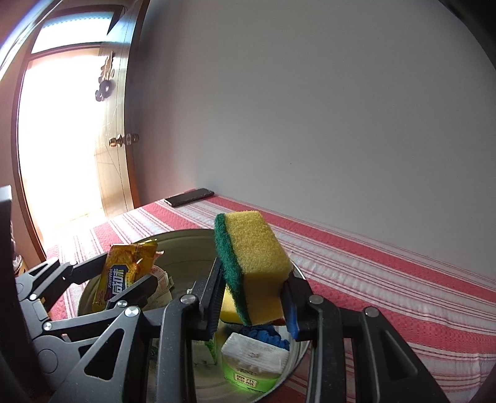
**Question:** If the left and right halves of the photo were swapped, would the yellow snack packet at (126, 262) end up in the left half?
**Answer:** no

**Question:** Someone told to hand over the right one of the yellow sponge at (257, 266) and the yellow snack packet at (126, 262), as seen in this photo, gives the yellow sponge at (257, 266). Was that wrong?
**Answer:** no

